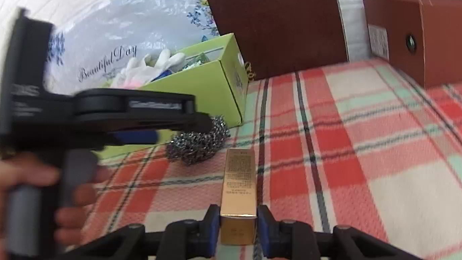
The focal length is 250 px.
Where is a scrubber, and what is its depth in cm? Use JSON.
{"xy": [199, 144], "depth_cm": 25.7}
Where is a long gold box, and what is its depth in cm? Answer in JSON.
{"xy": [239, 188], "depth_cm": 14.7}
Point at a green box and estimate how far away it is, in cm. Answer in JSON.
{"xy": [203, 77], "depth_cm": 26.6}
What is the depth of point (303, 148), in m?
0.237
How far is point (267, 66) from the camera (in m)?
0.409
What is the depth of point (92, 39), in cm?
39.8
